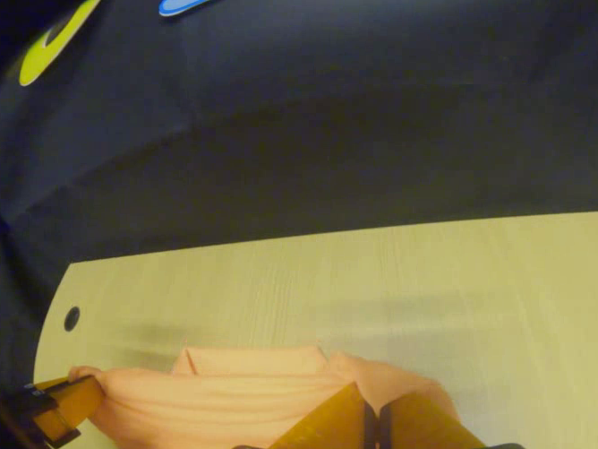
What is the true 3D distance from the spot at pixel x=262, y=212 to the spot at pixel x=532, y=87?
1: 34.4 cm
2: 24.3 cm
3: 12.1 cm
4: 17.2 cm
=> 1
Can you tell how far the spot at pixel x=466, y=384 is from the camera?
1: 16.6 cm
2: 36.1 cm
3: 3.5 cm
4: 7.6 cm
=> 1
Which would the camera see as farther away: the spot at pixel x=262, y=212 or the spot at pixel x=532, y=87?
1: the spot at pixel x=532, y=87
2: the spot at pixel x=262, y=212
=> 2
